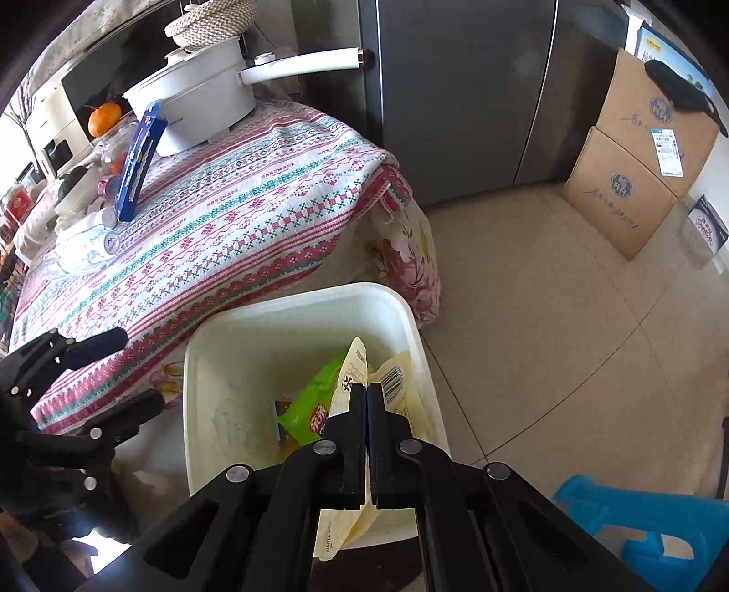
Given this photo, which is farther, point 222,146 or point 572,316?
point 572,316

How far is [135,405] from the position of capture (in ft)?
0.352

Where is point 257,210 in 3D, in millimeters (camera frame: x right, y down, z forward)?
(-105, -106, 242)

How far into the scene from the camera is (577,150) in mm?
595

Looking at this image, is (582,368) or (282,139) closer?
(282,139)

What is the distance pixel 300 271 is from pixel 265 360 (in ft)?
0.430

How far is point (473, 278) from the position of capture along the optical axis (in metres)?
0.563

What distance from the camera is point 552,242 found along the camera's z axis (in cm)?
60.7

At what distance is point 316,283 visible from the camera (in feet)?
1.024

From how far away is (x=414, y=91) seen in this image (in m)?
0.347

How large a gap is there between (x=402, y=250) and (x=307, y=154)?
166 mm

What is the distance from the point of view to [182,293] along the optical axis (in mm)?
208

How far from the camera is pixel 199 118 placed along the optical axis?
0.998ft

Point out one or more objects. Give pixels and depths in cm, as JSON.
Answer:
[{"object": "dark grey fridge", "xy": [460, 91], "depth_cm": 36.3}]

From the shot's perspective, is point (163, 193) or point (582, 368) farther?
point (582, 368)

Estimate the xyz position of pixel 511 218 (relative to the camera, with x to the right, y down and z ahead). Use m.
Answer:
(0.388, -0.273, 0.642)

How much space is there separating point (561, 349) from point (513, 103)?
54.2cm

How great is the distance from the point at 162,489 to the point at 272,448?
33.8cm
